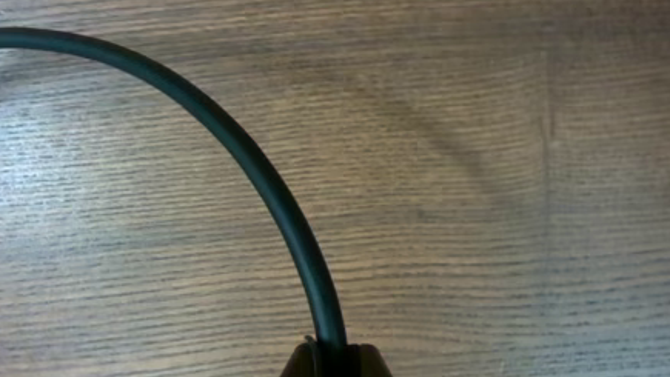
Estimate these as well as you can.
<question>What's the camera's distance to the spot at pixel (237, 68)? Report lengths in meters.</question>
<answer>About 0.167 m</answer>
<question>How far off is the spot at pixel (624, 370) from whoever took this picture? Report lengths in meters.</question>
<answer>About 0.181 m</answer>
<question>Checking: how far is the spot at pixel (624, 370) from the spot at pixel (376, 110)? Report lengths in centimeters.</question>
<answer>About 13.2 cm</answer>
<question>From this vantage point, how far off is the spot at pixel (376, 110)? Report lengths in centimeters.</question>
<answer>About 16.9 cm</answer>
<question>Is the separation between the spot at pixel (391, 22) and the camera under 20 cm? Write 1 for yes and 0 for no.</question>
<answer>1</answer>
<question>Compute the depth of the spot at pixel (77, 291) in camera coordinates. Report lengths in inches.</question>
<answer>About 6.9 in</answer>
